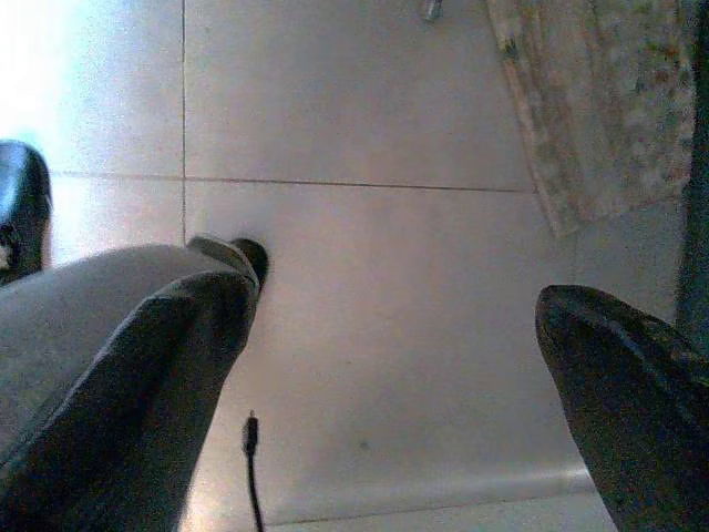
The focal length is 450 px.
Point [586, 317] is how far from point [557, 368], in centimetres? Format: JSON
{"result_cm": 1.8}

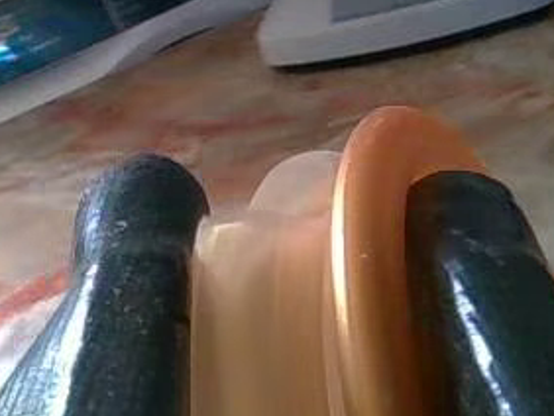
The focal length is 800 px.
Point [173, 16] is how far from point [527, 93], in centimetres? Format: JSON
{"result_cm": 46.5}

